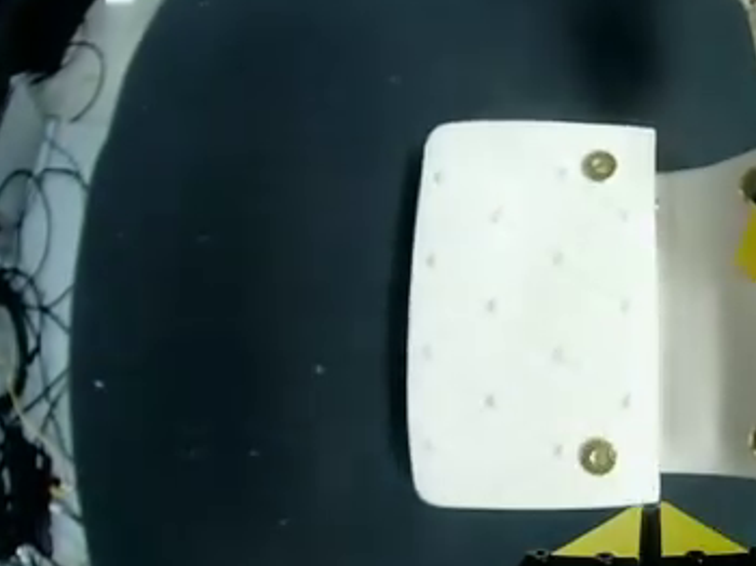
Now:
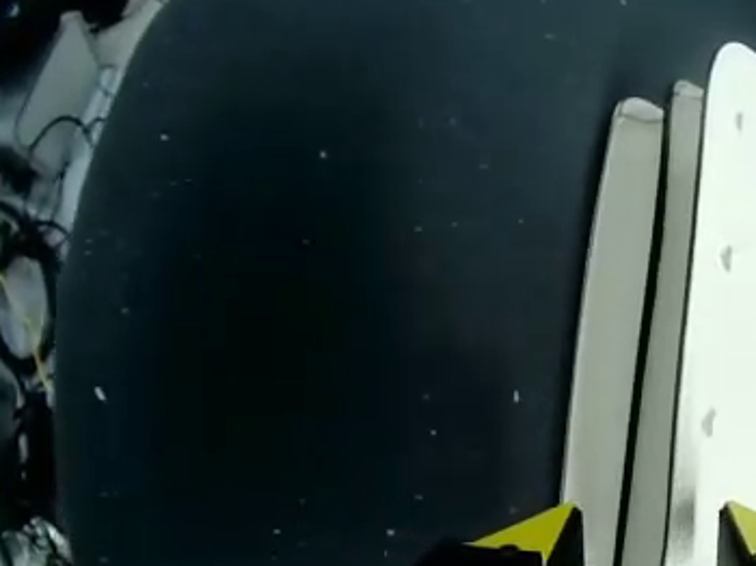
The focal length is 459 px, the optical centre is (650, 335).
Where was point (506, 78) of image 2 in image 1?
[306, 167]
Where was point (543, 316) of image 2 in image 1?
[333, 318]
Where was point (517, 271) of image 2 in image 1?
[316, 292]
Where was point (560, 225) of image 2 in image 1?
[342, 259]
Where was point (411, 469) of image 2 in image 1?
[262, 414]
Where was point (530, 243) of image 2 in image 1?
[323, 273]
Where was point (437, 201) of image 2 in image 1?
[267, 256]
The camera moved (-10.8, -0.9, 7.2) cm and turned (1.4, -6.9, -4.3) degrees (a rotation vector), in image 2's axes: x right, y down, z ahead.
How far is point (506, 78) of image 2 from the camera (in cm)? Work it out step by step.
In image 1: (306, 167)
Lens distortion: too large to triangulate
Depth ≈ 14.1 cm
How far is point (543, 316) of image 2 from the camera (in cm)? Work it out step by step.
In image 1: (333, 318)
Lens distortion: too large to triangulate
Depth ≈ 15.2 cm
